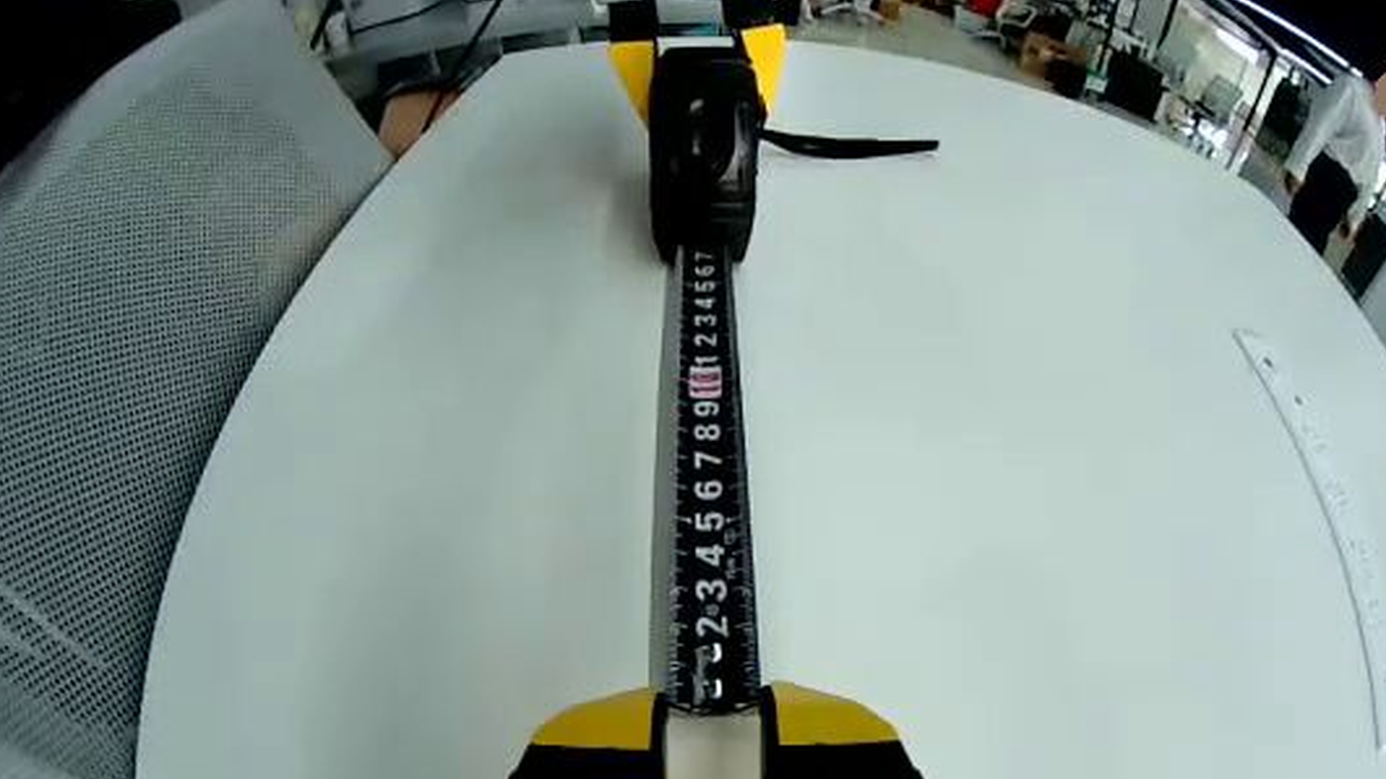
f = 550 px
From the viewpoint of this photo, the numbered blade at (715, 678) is 13 cm away.
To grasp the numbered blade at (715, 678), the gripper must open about 2 cm.
